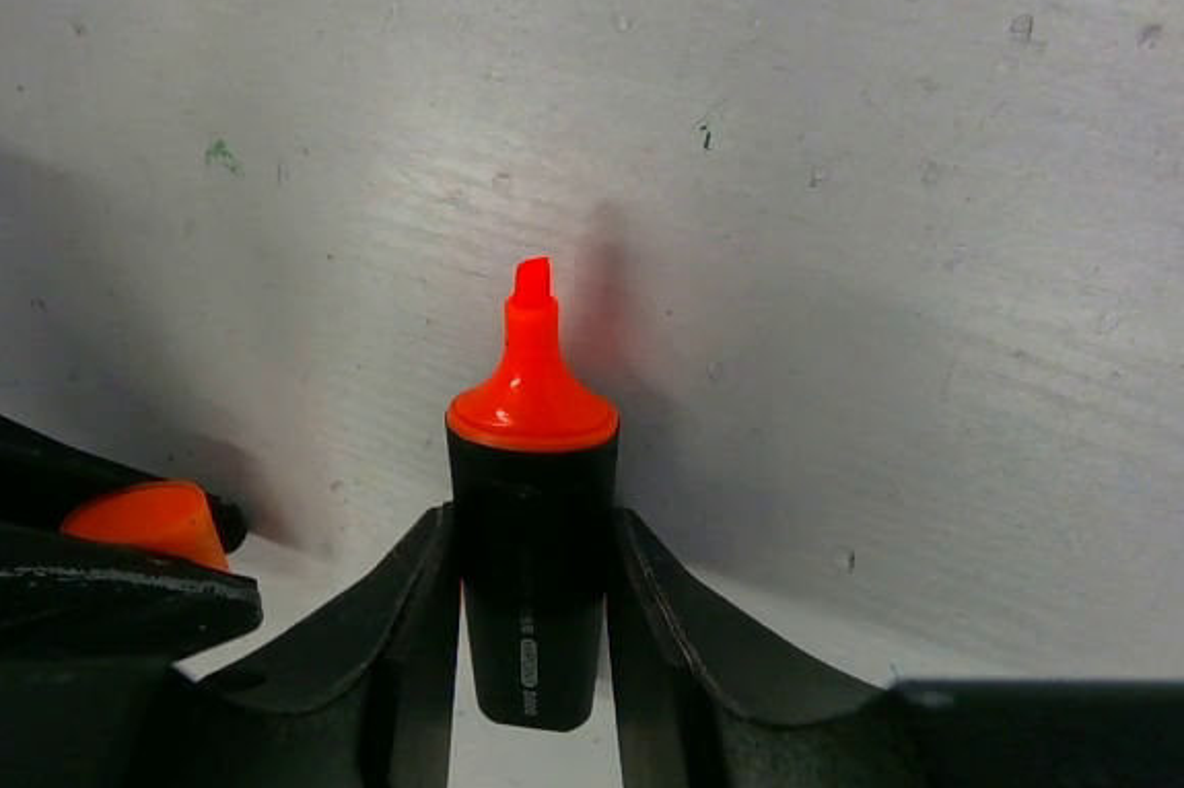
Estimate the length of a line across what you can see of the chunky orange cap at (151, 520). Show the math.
Physical size ~ 1.3 cm
Edge pixels: (145, 548), (161, 482)
Size in pixels = sqrt((161 - 145)**2 + (548 - 482)**2) = 68 px
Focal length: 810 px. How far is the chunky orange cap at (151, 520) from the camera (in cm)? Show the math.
Depth = focal length * physical size / size in pixels = 810 * 1.3 / 68 = 15.5 cm
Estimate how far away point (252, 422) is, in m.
0.169
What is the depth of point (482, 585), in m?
0.136
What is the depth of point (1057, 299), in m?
0.110
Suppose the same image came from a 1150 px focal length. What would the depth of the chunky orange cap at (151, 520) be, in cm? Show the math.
Depth = focal length * physical size / size in pixels = 1150 * 1.3 / 68 = 22.0 cm
